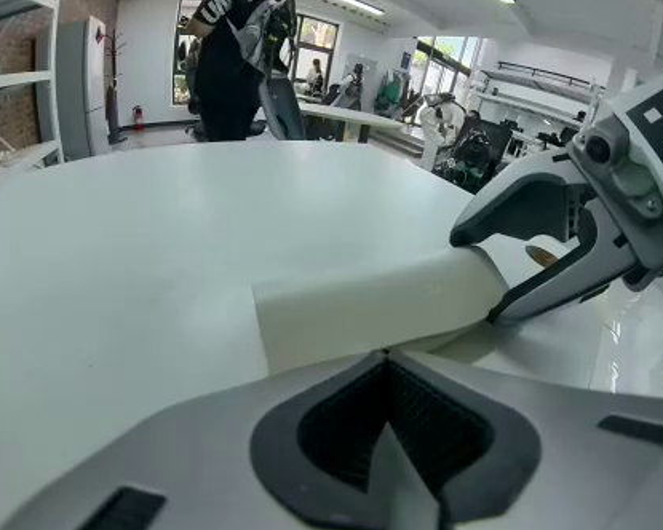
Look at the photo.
how much further back is the spot at (302, 149) compared to the spot at (176, 272)
Tell me briefly.
=> Close to 0.281 meters.
how much further back is the spot at (181, 118) compared to the spot at (459, 245)
Tell me briefly.
=> Close to 3.773 meters.
how much further back is the spot at (393, 176) compared to the spot at (513, 195)
Tell me briefly.
=> Close to 0.253 meters.
Estimate the distance between the camera and the spot at (254, 344). Tell me briefly.
=> 0.137 meters or so.
